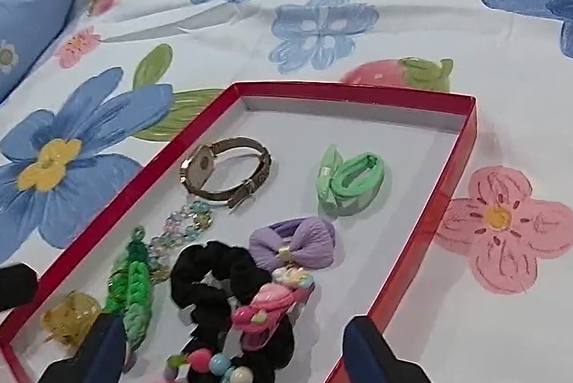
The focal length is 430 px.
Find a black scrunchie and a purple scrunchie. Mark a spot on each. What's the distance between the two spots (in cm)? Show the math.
Black scrunchie: pixel (231, 265), depth ≈ 22.2 cm
Purple scrunchie: pixel (308, 239), depth ≈ 22.3 cm
Gap in the image plane ≈ 4.3 cm
Depth gap = 22.3 - 22.2 = 0.1 cm
Distance = sqrt(gap in the image plane^2 + depth gap^2) = sqrt(4.3^2 + 0.1^2) = 4.3 cm
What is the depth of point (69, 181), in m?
0.384
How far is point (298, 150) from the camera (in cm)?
30.2
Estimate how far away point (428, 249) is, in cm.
20.3
